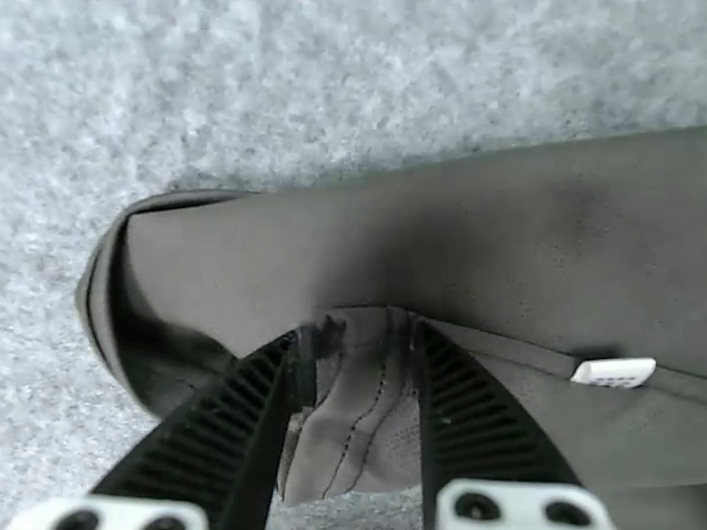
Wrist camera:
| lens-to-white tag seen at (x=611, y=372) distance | 139mm |
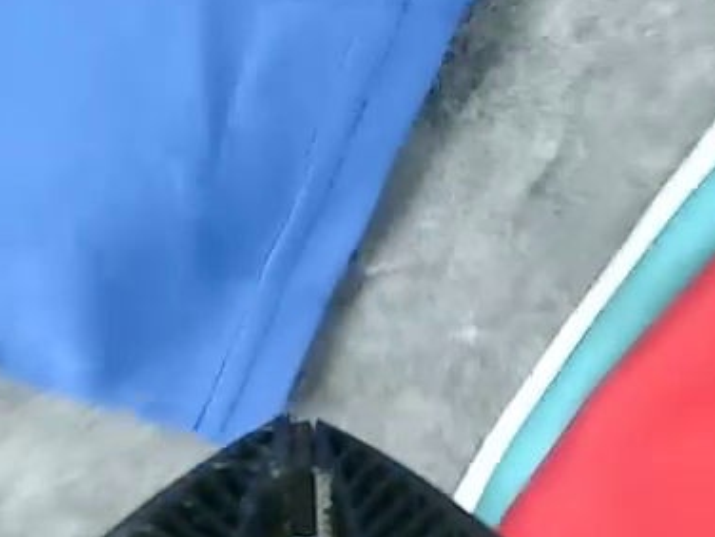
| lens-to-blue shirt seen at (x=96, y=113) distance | 188mm |
